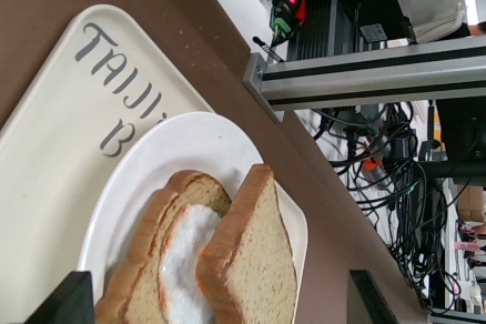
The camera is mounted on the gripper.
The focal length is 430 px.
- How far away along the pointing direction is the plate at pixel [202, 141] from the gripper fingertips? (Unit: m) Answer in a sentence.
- To be level with the plate, the gripper must still advance 0.166 m.
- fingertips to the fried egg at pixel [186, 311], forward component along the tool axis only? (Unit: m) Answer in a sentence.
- Moving straight along its axis, the tool tip reaches the level of the fried egg after 0.105 m.
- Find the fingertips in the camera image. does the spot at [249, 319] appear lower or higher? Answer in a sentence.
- In the camera image, the spot at [249, 319] appears lower than the fingertips.
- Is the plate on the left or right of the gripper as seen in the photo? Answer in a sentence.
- Relative to the gripper, the plate is on the left.
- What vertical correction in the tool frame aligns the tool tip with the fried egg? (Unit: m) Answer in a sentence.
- The gripper's vertical error to the fried egg, expressed in its own frame, is 0.073 m down.
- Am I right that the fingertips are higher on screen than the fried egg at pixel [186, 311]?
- Yes.
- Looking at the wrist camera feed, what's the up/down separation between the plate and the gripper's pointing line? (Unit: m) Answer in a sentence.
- In the gripper's frame, the plate sits relative to its pointing line, up or down, at 0.028 m up.
